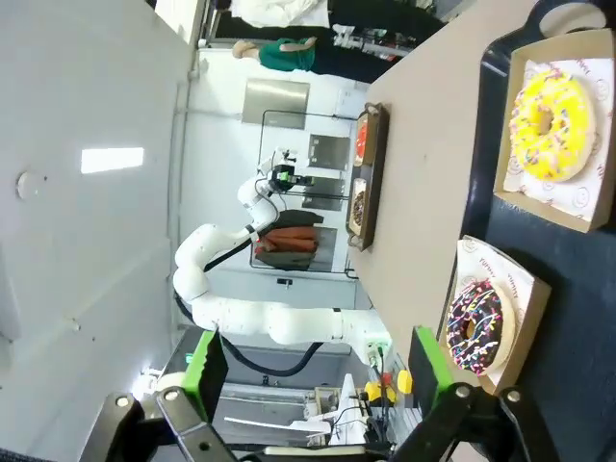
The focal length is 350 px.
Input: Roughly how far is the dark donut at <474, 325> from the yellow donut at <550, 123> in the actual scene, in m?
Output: I'd say 0.20m.
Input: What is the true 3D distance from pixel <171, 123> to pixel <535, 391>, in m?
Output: I'd say 4.09m.
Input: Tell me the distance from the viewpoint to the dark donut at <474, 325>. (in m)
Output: I'd estimate 0.31m.
